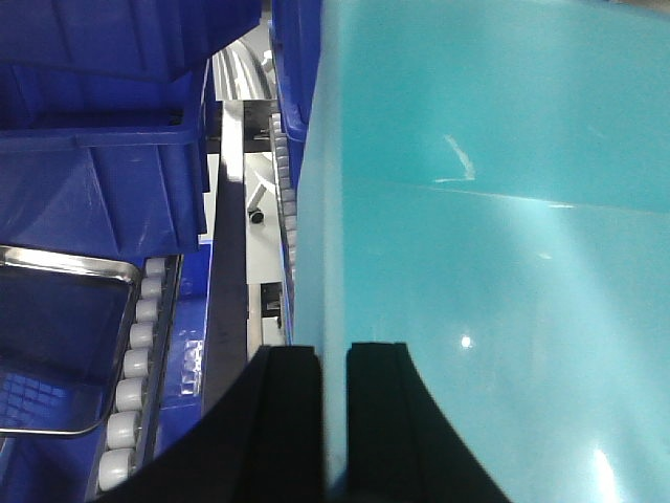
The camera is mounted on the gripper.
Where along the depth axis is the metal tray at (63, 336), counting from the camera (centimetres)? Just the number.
55
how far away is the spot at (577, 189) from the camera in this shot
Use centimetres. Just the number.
24
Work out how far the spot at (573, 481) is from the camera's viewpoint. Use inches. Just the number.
8
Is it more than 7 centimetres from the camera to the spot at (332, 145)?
yes
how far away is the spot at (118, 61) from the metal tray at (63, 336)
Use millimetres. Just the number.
294
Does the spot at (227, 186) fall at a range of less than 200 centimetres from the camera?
yes
